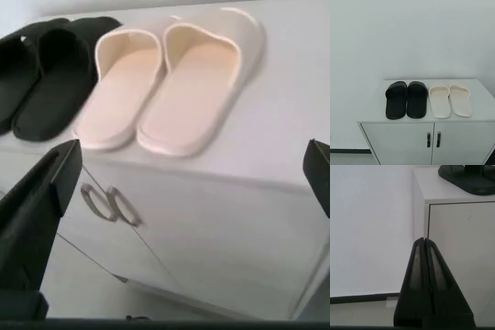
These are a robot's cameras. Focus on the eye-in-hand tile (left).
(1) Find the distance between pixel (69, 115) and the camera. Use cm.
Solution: Approximately 40.5 cm.
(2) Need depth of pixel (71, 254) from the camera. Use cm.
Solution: Pixel (71, 254) sits about 92.1 cm away.
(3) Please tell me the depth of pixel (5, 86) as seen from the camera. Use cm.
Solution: I'd say 46.7 cm.
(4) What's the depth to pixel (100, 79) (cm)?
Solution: Roughly 42.3 cm from the viewpoint.
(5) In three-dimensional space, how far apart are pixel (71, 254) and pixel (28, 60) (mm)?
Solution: Best guess: 624 mm.
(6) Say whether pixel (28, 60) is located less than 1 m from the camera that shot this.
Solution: yes
